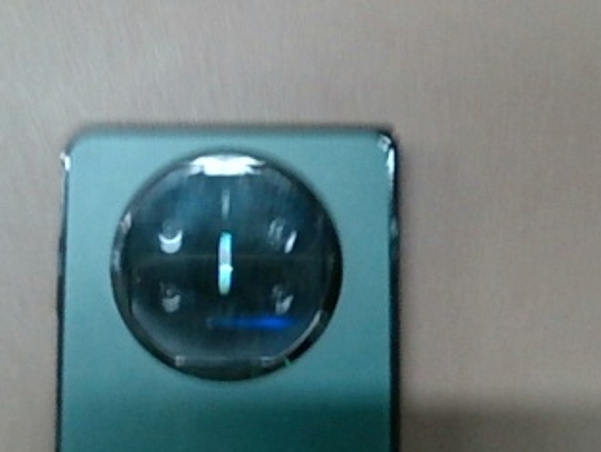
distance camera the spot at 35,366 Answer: 16.3 centimeters
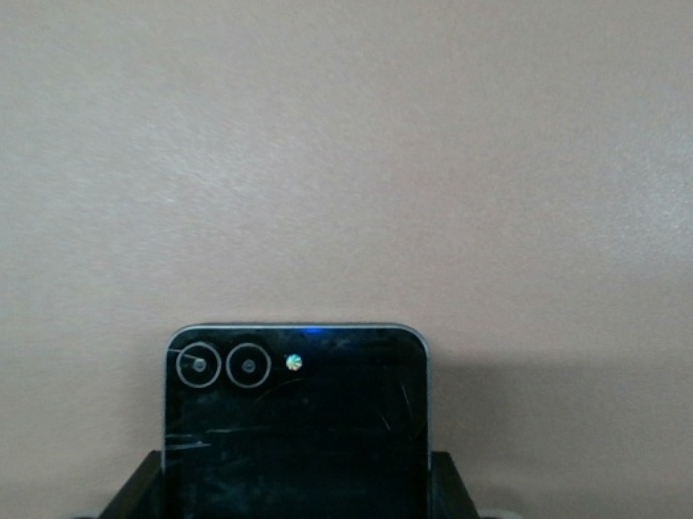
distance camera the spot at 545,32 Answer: 16.7 centimeters
